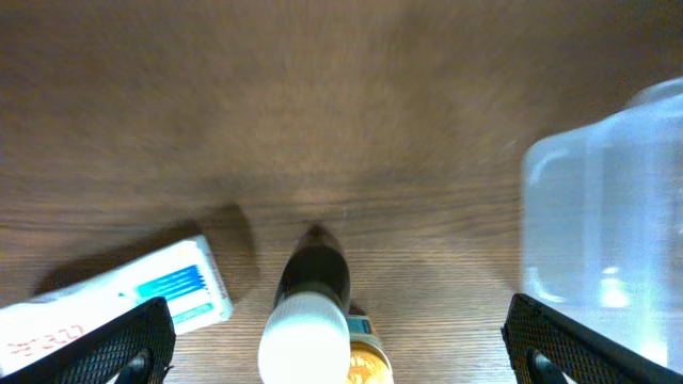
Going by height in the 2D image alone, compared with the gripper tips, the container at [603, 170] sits higher.
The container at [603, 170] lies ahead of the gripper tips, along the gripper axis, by 140 mm.
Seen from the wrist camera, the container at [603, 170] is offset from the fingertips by 173 mm to the right.
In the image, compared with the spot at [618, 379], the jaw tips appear higher.
